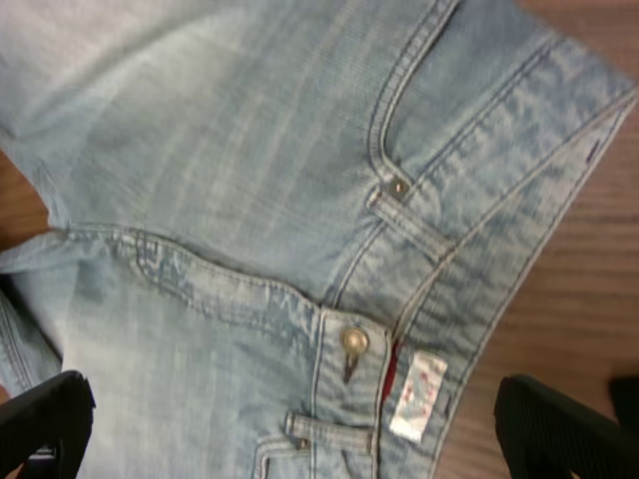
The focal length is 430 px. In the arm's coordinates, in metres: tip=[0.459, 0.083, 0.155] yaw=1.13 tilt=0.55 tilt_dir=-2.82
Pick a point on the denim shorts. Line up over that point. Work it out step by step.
Denim shorts: at (306, 164)
Going straight down, the gripper lands at: (406, 289)
Offset right in the picture ≈ -0.061 m
Offset up in the picture ≈ 0.073 m
Picture right, in the arm's axes = (cos(yaw), sin(yaw)) = (cos(1.13), sin(1.13)) = (0.427, 0.904)
Picture up, in the arm's axes = (-sin(yaw), cos(yaw)) = (-0.904, 0.427)
Move = offset right * picture right + offset up * picture up = -0.061 * (0.427, 0.904) + 0.073 * (-0.904, 0.427) = (-0.092, -0.024) m
New position = tip + move = (0.459, 0.083) + (-0.092, -0.024) = (0.367, 0.059) m
Length of the move = sqrt((-0.092)^2 + (-0.024)^2) = 0.095 m
Lined up before the move (within 0.02 m)? 0.095 >= 0.02, so no
